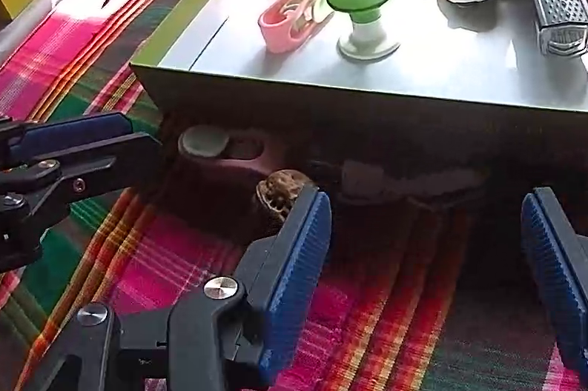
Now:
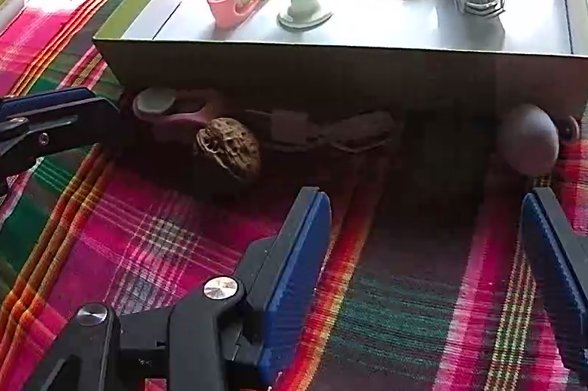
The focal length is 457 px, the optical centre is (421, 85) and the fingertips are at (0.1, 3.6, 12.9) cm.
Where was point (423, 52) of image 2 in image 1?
[512, 106]
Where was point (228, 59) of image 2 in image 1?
[288, 99]
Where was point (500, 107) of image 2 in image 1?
out of view
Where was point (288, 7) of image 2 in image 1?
[350, 35]
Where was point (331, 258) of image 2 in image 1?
[410, 329]
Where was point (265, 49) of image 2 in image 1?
[333, 93]
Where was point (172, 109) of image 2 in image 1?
[225, 154]
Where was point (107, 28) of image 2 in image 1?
[145, 50]
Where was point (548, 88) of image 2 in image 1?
out of view
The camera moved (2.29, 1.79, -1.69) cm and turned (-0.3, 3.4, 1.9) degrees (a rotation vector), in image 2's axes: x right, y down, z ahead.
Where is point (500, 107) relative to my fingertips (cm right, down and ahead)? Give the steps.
Match in image 1: out of view, so can't triangulate
Depth ~ 17.8 cm
Right of the camera = (x - centre x) * depth / focal length = (500 - 421) * 17.8 / 457 = 3.1 cm
Down from the camera = (y - centre y) * depth / focal length = (107 - 85) * 17.8 / 457 = 0.9 cm
Offset = (right, down, depth) - fingertips = (3.1, 0.9, 17.8) - (0.1, 3.6, 12.9) = (3.0, -2.7, 4.9) cm
Between the fingers? no
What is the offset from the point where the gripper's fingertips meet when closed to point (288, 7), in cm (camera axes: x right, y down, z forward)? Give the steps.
Match in image 1: (350, 35)
Lens distortion: too large to triangulate
Depth ~ 24.1 cm
Right of the camera ~ -7.3 cm
Down from the camera ~ -4.3 cm
Offset = (right, down, depth) - fingertips = (-7.3, -4.3, 24.1) - (0.1, 3.6, 12.9) = (-7.4, -7.9, 11.2) cm
Between the fingers? no
